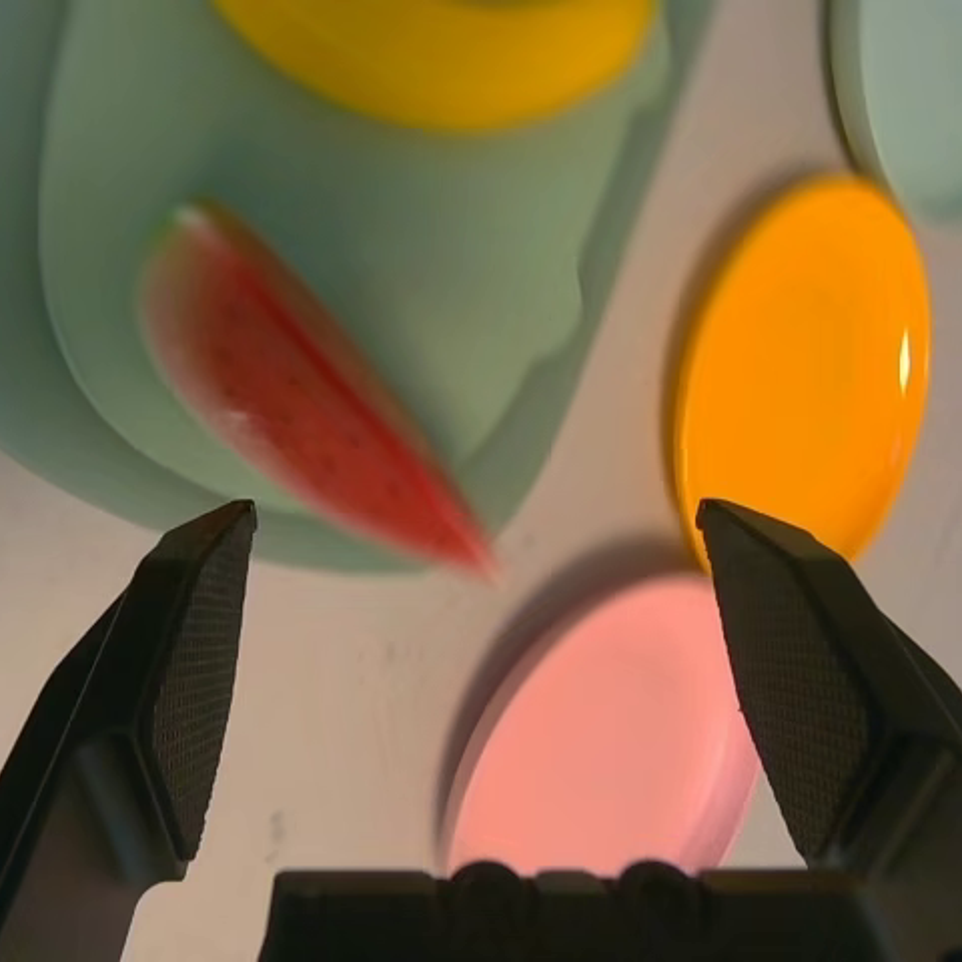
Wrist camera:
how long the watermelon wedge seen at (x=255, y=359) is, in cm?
approximately 13.7 cm
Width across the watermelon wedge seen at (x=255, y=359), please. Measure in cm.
approximately 4.7 cm
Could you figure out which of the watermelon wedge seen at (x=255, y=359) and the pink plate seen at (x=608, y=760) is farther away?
the pink plate
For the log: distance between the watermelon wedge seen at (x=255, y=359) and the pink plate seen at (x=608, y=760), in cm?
approximately 23.1 cm
